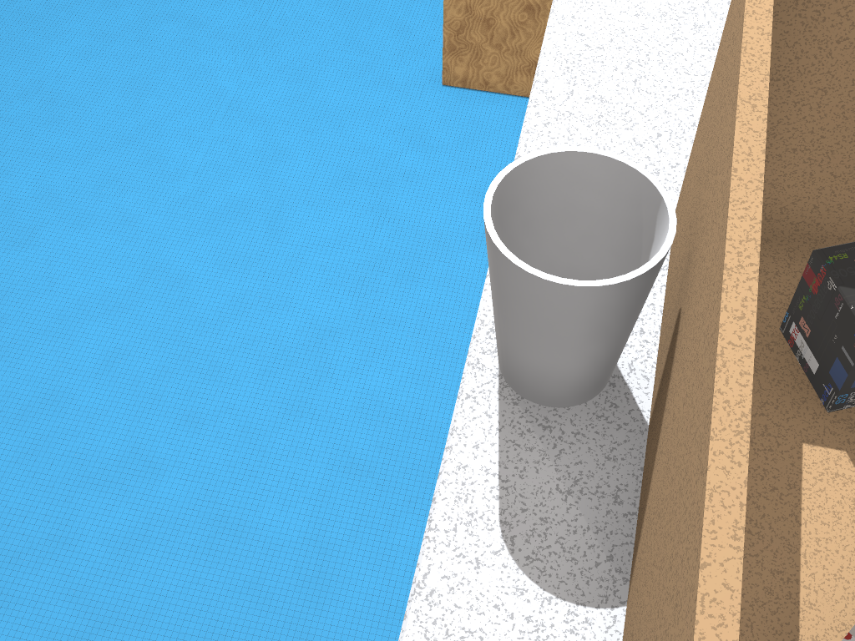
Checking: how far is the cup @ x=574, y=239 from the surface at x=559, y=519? 12.6 cm.
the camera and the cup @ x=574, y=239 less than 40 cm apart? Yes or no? No.
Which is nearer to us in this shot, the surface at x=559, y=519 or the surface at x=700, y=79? The surface at x=559, y=519.
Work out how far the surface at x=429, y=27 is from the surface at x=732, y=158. 187.2 cm.
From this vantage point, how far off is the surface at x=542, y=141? 60.8 cm.
